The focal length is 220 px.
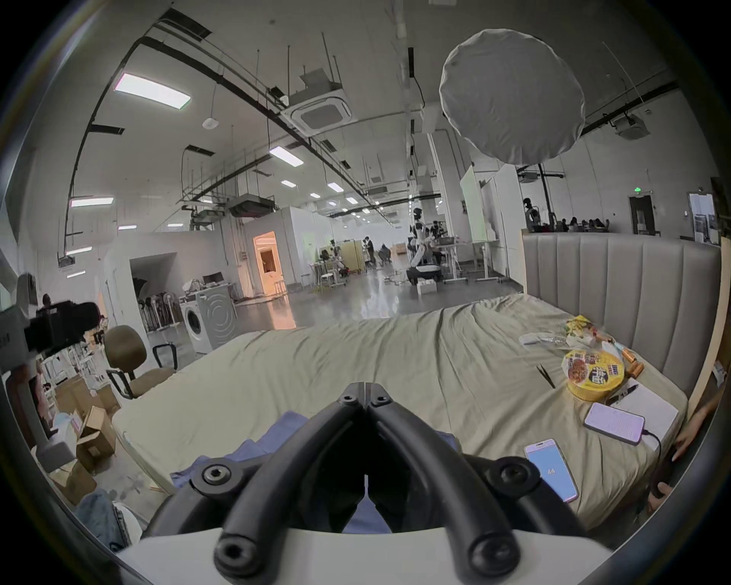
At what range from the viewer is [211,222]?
636.4 cm

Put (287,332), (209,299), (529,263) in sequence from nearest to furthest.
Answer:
(529,263)
(287,332)
(209,299)

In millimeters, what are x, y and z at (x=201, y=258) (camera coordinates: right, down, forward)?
(-5776, -1210, 6106)

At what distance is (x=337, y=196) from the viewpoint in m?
7.525

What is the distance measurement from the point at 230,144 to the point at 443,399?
771.2 centimetres

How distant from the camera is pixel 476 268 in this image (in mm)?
4382

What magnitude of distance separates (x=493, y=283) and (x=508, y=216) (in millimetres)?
1170

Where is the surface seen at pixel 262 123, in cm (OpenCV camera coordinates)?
(-283.5, -465.6, 427.9)

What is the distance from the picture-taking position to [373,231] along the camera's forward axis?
296.12 inches

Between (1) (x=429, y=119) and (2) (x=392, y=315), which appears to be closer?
(2) (x=392, y=315)

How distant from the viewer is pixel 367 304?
372.7 cm

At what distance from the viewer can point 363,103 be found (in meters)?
4.496

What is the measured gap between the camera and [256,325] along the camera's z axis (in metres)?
3.742

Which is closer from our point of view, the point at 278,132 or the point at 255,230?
the point at 278,132

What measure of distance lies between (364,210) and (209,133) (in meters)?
5.776

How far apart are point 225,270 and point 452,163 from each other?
8.404m

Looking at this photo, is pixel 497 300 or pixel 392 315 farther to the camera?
pixel 392 315

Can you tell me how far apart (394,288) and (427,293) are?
1.032m

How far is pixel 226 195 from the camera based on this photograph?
6.172m

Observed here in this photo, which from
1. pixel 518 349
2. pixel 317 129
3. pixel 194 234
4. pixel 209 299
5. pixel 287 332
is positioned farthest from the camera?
pixel 194 234

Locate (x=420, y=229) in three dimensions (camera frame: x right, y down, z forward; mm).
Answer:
(1107, -1275, 4138)

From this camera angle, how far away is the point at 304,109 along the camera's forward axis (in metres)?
2.426

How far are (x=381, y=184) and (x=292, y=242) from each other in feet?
12.855
